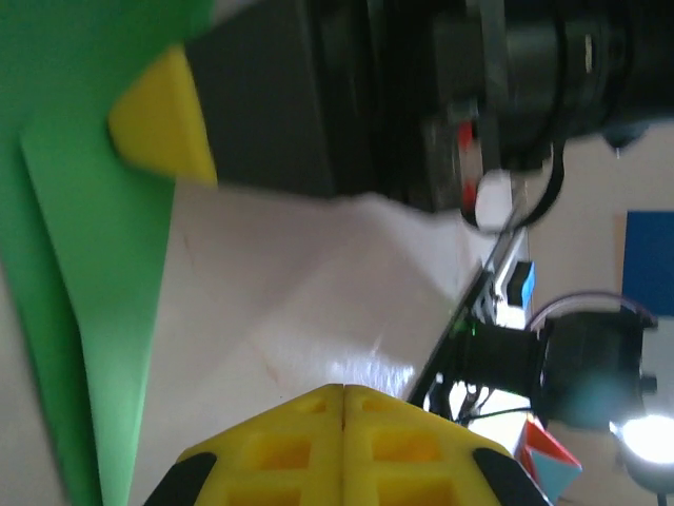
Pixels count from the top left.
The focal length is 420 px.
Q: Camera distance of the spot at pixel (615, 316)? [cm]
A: 31.8 centimetres
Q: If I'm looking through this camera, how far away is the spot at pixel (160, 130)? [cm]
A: 11.2 centimetres
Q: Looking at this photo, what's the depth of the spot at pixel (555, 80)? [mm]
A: 121 millimetres
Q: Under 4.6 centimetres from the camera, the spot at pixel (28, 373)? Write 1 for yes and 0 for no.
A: 0
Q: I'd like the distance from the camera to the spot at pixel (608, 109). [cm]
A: 13.1 centimetres
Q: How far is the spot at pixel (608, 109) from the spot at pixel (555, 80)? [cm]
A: 2.6 centimetres
